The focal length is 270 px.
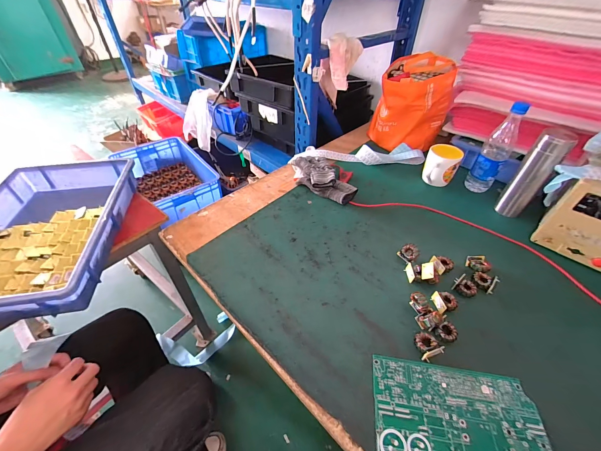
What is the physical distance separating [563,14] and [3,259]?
4.320 feet

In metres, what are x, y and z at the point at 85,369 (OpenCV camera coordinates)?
(-0.354, 0.238, 0.445)

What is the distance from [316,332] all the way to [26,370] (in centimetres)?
47.8

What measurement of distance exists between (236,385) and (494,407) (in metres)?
0.860

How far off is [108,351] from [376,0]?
4.879ft

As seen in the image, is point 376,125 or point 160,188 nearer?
point 376,125

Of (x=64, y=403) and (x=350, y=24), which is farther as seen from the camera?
(x=350, y=24)

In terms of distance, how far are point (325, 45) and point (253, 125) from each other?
505mm

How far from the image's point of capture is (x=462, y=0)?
0.903 m

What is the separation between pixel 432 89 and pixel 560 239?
1.568 ft

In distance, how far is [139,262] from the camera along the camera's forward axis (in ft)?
3.558

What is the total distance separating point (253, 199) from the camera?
0.707 meters

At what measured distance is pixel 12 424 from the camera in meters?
0.363

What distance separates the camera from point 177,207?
1.251m

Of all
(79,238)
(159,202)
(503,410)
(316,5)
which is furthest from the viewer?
(159,202)

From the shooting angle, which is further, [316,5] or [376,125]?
[376,125]

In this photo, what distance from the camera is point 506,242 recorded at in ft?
1.920

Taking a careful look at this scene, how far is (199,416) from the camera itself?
0.411 metres

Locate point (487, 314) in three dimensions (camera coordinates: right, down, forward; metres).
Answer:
(0.367, 0.176, 0.531)

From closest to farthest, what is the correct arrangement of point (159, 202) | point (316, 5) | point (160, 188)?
1. point (316, 5)
2. point (159, 202)
3. point (160, 188)

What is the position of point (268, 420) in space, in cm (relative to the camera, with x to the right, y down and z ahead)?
(-10.9, 66.3, 91.9)

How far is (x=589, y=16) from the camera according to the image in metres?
0.614

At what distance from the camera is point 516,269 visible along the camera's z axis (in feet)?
1.804
